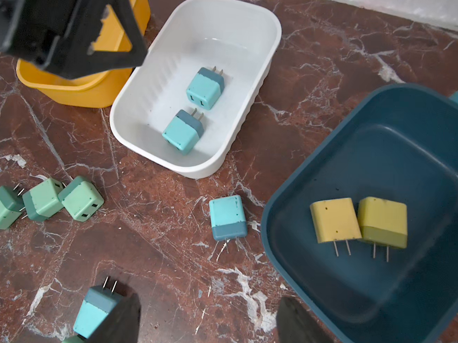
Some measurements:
Question: which way to nudge the arm for the dark blue box at (307, 263), left or right
Tell me briefly.
Answer: I'd say right.

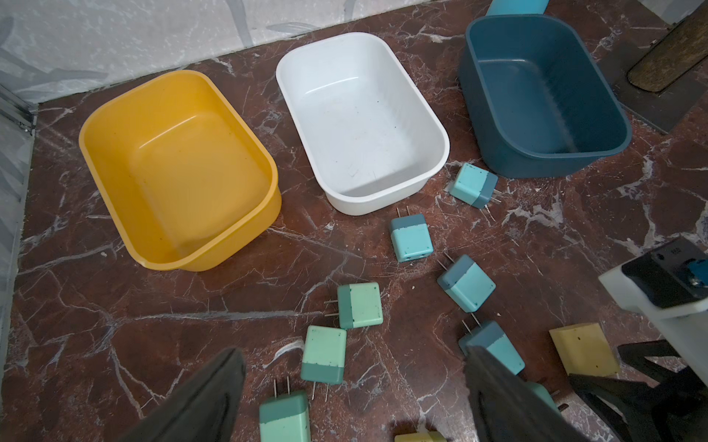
Question: which way to nudge the arm for the yellow box at (180, 167), left or right
Tell me briefly.
Answer: I'd say left.

